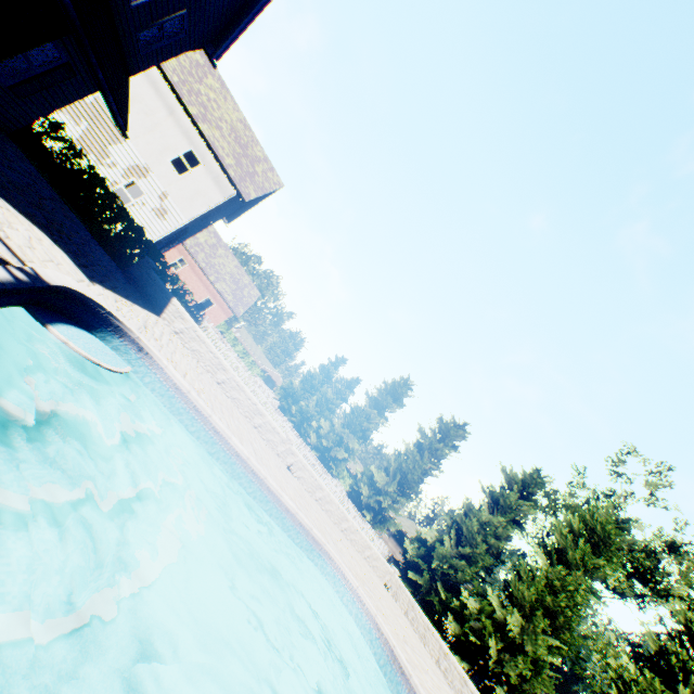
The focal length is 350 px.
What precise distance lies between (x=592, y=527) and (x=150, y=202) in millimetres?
29414

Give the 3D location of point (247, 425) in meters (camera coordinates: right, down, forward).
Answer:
(-3.96, 3.13, 13.84)

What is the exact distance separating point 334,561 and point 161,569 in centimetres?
579

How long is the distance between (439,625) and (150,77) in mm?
33623

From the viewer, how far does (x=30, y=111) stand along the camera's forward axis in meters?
9.98

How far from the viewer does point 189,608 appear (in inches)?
294

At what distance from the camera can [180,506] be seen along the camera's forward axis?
9.20 metres

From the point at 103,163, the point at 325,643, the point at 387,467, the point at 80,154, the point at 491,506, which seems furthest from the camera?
the point at 387,467

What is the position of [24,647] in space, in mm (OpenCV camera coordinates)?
(-3926, 3662, 4223)

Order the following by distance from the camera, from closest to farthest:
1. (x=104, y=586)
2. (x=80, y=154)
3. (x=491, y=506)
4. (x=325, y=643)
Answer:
(x=104, y=586), (x=325, y=643), (x=80, y=154), (x=491, y=506)

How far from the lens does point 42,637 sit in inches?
177

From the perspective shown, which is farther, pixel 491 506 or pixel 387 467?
pixel 387 467

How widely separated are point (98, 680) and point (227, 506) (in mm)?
4985

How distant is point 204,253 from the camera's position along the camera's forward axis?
130ft

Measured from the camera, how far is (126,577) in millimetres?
6113

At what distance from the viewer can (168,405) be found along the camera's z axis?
8.62 m

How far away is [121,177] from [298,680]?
2266 centimetres

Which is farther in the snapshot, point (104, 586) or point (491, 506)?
point (491, 506)

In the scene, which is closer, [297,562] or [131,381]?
[131,381]

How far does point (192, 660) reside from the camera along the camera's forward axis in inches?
257

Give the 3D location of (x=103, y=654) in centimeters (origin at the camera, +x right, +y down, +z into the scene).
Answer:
(-355, 449, 506)

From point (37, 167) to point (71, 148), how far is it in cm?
282

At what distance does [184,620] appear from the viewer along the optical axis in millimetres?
7090
